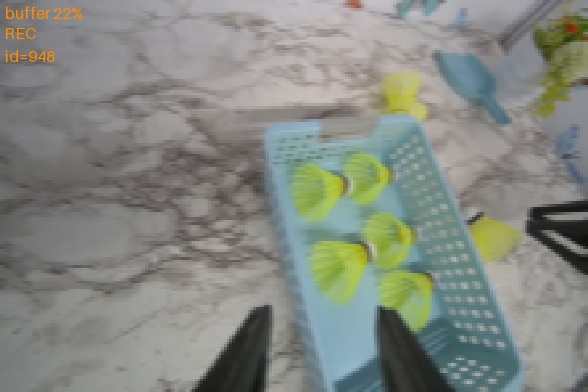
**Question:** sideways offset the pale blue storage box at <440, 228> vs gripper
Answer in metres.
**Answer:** right: 0.15 m

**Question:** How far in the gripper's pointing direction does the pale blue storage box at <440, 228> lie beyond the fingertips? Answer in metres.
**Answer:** 0.19 m

